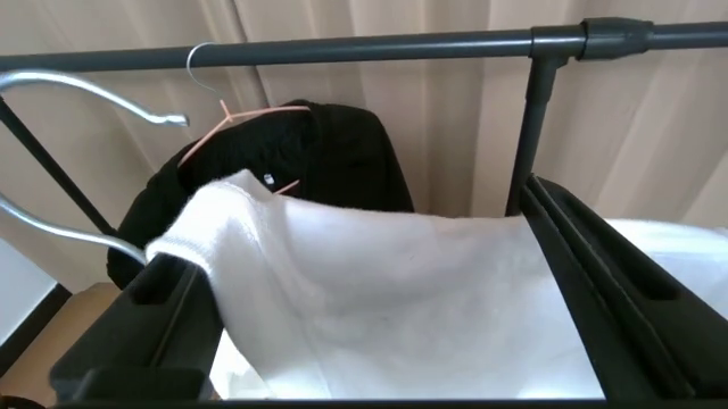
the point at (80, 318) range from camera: 138cm
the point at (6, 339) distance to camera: 125cm
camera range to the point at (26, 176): 96cm
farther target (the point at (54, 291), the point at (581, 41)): the point at (54, 291)
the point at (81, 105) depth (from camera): 77cm
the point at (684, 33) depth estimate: 30cm
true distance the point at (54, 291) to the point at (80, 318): 14cm
